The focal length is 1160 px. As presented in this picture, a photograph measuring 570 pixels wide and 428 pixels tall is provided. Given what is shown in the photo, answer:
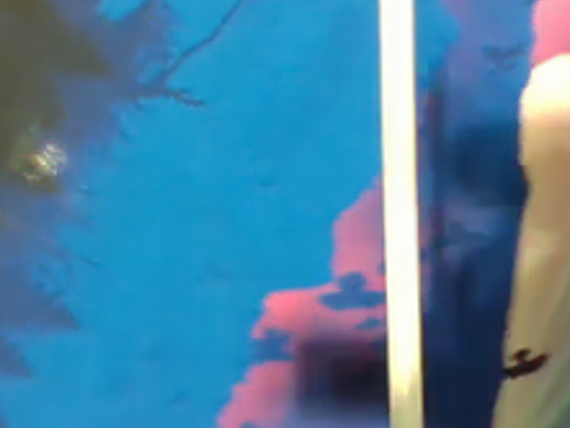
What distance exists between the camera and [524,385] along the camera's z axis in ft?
1.441

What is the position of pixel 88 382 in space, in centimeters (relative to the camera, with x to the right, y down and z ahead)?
(-7.2, 6.2, 42.4)

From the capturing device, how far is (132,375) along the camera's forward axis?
0.426 m

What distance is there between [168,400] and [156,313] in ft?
0.109

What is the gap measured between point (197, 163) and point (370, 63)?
2.85 inches

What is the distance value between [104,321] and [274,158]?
0.283 feet

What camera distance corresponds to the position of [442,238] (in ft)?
1.422

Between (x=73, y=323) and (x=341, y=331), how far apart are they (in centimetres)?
9.9

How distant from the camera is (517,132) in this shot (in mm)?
434

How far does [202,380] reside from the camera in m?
0.428

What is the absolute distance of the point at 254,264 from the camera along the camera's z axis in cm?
42.8

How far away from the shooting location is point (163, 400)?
427 millimetres

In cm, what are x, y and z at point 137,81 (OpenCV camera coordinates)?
(-5.3, -4.8, 42.1)

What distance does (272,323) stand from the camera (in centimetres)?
42.9

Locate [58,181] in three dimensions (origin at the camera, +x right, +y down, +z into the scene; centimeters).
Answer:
(-8.2, -1.2, 42.0)

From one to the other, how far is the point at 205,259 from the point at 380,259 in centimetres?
6.5

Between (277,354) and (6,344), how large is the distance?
0.100 m

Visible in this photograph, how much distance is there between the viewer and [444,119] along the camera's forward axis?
1.414ft
